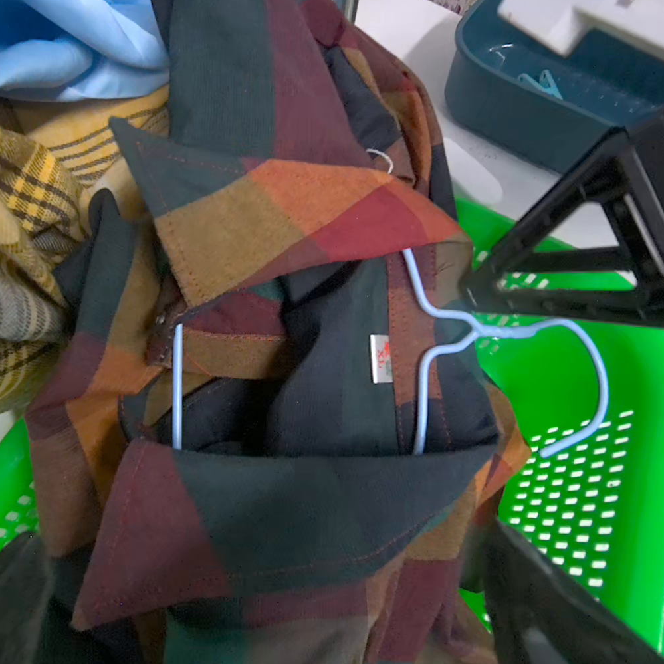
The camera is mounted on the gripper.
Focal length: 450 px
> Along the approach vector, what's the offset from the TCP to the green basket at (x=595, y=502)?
About 3.3 in.
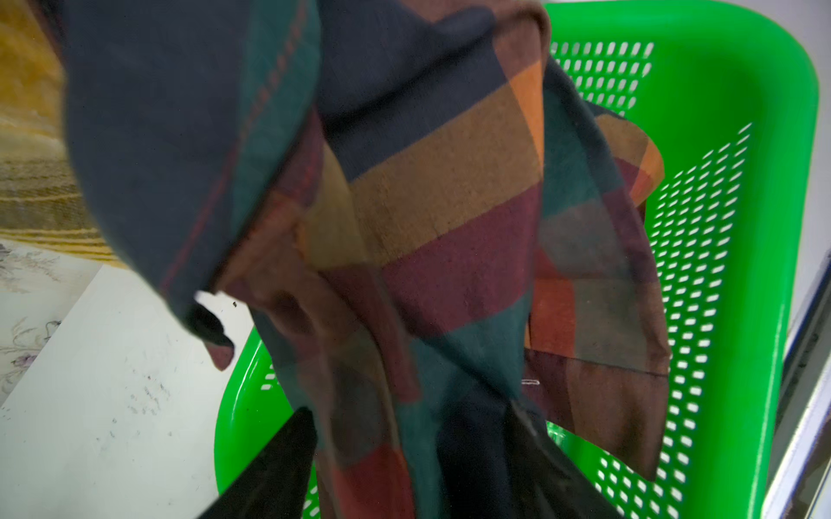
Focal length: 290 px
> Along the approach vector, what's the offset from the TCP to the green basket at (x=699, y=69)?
About 5.7 in.
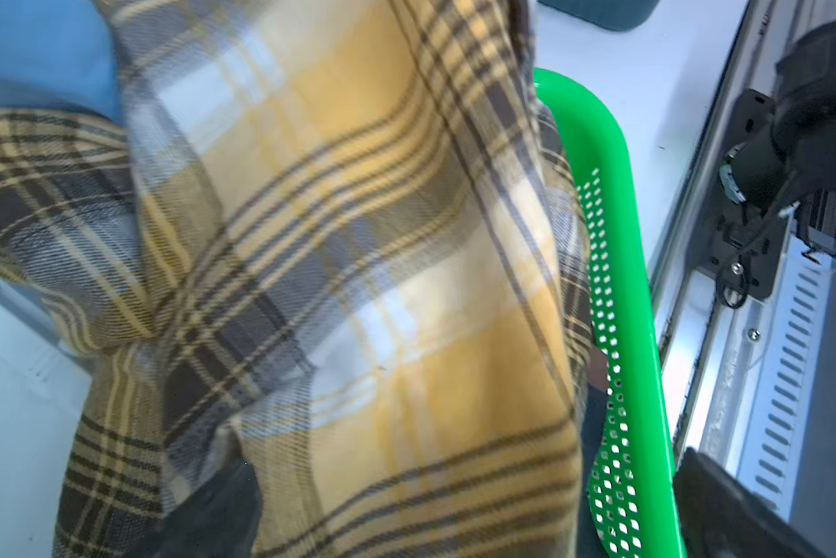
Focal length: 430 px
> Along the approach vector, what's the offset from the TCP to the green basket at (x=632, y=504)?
About 3.1 in.
